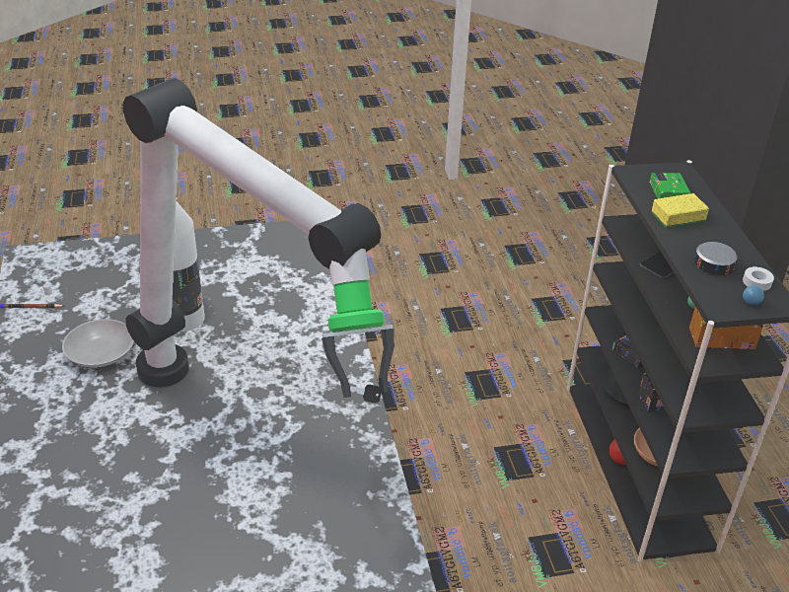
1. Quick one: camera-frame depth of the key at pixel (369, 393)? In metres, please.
1.42
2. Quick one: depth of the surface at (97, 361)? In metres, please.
1.87
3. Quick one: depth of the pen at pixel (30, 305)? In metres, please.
2.00
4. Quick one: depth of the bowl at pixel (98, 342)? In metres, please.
1.92
